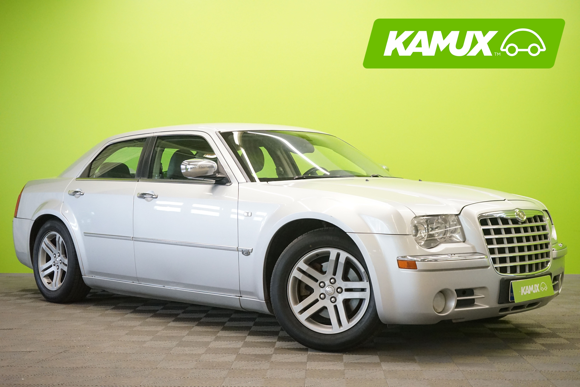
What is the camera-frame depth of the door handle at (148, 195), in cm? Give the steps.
Opposite edges: (136, 195), (157, 195)
Actual span across the view ≈ 15.0 cm
Apparent span = 157 − 136 = 21 px
Focal length ≈ 810 px
Distance = focal length × actual span ÷ apparent span = 810 × 15.0 ÷ 21 = 578.6 cm
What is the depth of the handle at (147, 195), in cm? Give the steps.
Opposite edges: (136, 195), (158, 195)
Actual span across the view ≈ 15.2 cm
Apparent span = 158 − 136 = 22 px
Distance = focal length × actual span ÷ apparent span = 810 × 15.2 ÷ 22 = 559.6 cm
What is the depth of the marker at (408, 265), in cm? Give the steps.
Opposite edges: (397, 264), (416, 265)
Actual span across the view ≈ 9.9 cm
Apparent span = √((416 − 397)² + (265 − 264)²) = 19 px
Distance = focal length × actual span ÷ apparent span = 810 × 9.9 ÷ 19 = 422.1 cm
